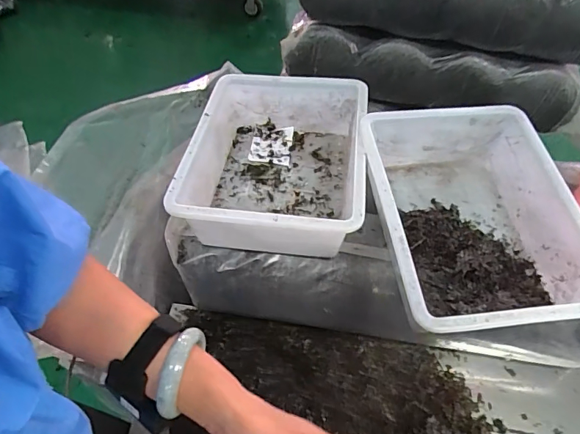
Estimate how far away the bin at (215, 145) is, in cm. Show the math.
Edges: (163, 197), (365, 197)
Actual size ≈ 34.4 cm
Size in the image = 365 - 163 = 202 px
Focal length ≈ 430 px
Distance from the camera = focal length * actual size / size in the image = 430 * 34.4 / 202 = 73.2 cm
